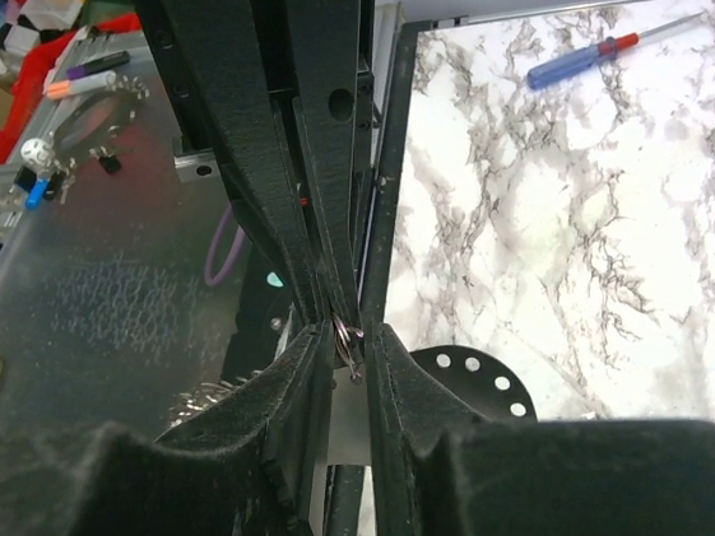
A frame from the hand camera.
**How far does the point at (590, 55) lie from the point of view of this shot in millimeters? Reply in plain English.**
The distance between the lens and the point at (590, 55) is 538 millimeters.

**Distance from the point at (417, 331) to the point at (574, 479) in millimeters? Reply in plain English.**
Taking depth into account, the point at (574, 479) and the point at (417, 331) are 430 millimeters apart.

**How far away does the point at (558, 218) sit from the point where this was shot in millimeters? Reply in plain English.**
The camera is separated from the point at (558, 218) by 470 millimeters.

